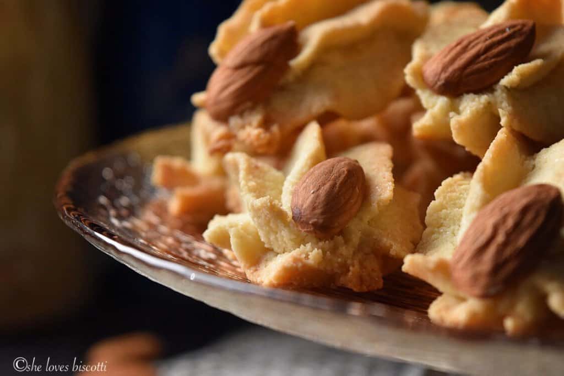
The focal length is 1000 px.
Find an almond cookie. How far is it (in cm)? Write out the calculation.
Location: (319, 217)
Edge pixels: (209, 224), (417, 215)
Apparent size = sqrt((417 - 209)^2 + (224 - 215)^2) = 208 px
True size ≈ 4.3 cm
Depth = focal length * true size / apparent size = 1000 * 4.3 / 208 = 20.7 cm
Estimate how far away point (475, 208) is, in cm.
19.0
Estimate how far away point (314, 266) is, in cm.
19.9
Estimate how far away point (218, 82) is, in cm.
23.7
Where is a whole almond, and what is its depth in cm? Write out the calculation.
Location: (479, 58)
Edge pixels: (427, 85), (535, 30)
Apparent size = sqrt((535 - 427)^2 + (85 - 30)^2) = 121 px
True size ≈ 2.5 cm
Depth = focal length * true size / apparent size = 1000 * 2.5 / 121 = 20.7 cm
